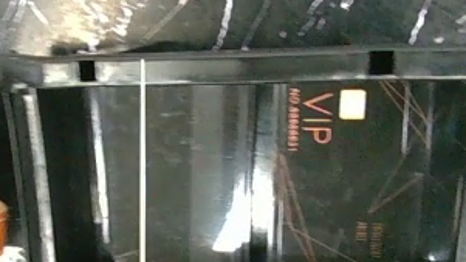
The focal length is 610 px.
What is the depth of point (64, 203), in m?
0.263
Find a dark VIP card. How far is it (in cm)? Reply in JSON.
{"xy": [353, 151], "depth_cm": 23.9}
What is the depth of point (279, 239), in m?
0.257
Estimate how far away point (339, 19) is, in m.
0.244
